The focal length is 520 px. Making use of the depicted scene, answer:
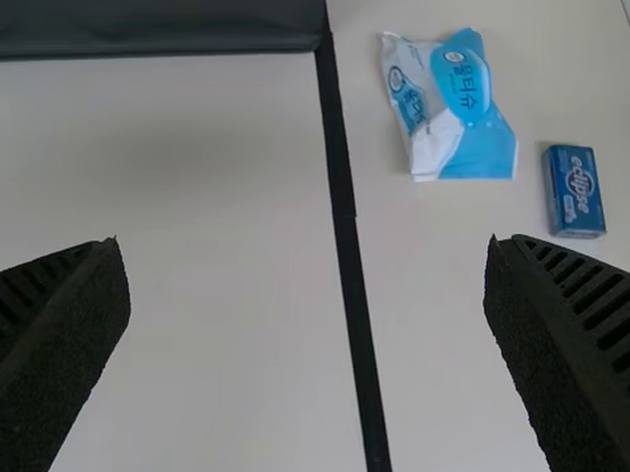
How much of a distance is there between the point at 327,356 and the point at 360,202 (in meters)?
0.124

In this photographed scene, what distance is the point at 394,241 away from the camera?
414mm

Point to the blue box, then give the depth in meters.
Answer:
(576,190), 0.417 meters

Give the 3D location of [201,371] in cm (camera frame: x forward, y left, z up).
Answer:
(37.7, 8.0, -9.6)

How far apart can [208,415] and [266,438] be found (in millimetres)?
43

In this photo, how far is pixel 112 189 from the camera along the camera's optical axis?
0.414 m

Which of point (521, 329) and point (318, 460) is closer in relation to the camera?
point (521, 329)

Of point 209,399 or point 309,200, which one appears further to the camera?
point 309,200

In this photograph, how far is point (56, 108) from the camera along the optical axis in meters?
0.432

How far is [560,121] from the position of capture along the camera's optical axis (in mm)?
458

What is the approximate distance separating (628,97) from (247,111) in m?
0.354

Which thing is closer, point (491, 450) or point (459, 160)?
point (491, 450)

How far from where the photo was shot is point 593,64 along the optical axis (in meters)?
0.479

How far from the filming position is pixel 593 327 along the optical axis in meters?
0.080

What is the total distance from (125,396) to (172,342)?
0.153 feet

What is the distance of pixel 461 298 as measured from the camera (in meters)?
0.403

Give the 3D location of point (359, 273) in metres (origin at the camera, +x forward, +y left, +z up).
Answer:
(0.405, -0.035, -0.029)

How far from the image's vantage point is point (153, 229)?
15.99 inches
